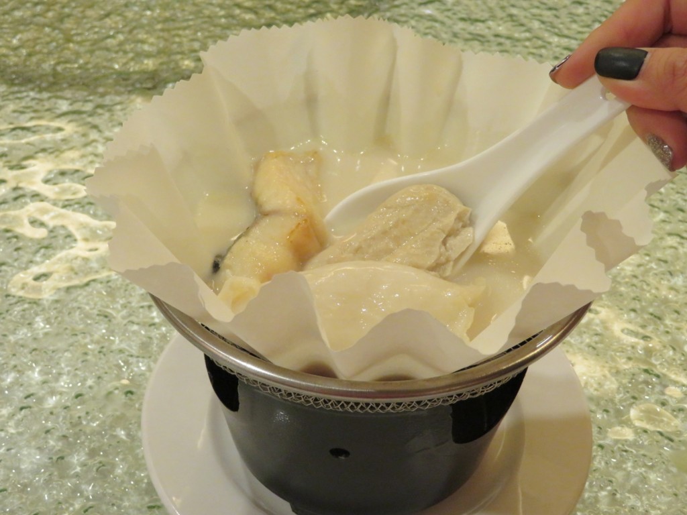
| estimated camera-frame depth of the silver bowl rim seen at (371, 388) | 0.305 meters. |
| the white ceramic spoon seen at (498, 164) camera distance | 0.396 meters. |
